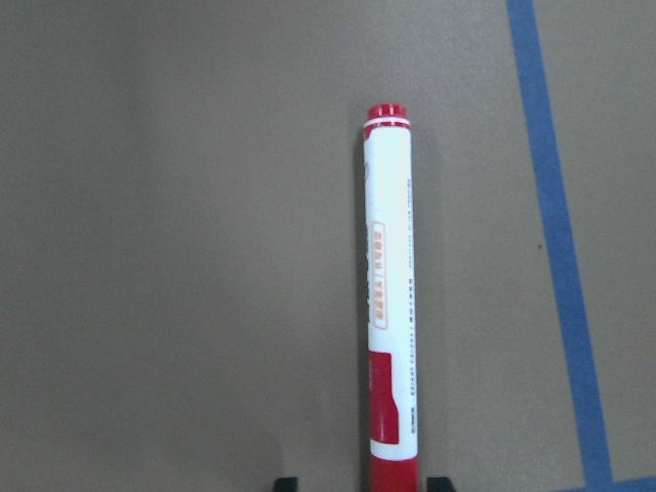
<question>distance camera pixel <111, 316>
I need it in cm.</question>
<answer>16.0 centimetres</answer>
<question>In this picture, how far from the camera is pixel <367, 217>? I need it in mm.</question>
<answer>153 millimetres</answer>
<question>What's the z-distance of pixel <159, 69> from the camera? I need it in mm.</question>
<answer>164 millimetres</answer>
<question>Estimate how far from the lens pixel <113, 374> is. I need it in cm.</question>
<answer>15.8 centimetres</answer>
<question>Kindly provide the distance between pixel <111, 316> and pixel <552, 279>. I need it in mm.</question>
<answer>151 millimetres</answer>
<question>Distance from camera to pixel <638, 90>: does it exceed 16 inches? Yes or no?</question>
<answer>No</answer>
